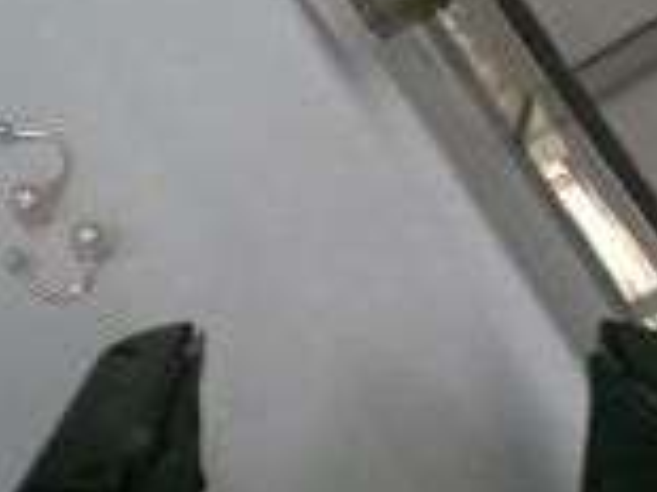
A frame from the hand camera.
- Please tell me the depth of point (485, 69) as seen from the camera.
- Approx. 138 mm.
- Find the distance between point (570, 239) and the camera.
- Approx. 131 mm.
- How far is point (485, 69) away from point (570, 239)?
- Approx. 28 mm.
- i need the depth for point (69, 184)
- Approx. 138 mm.
